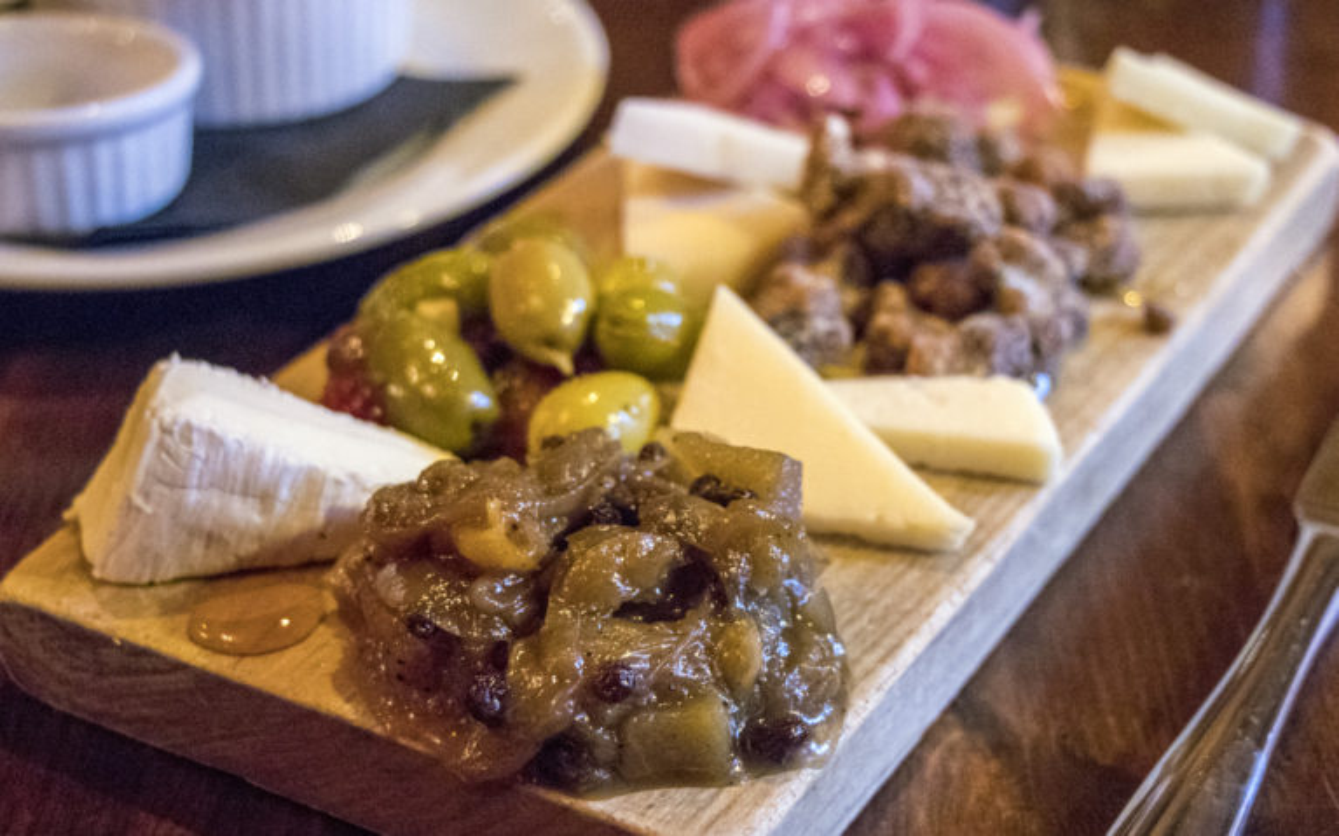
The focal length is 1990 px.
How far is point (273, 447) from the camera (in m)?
0.351
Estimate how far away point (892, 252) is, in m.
0.438
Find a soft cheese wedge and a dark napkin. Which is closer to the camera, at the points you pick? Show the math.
Soft cheese wedge: pixel (231, 477), depth ~ 35.1 cm
Dark napkin: pixel (297, 161), depth ~ 51.3 cm
Compare the depths: 35.1 < 51.3
Closer to the camera: soft cheese wedge
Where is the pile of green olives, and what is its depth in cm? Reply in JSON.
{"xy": [529, 323], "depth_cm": 38.9}
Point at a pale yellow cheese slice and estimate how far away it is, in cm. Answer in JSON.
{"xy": [807, 433], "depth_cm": 37.9}
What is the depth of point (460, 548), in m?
0.328
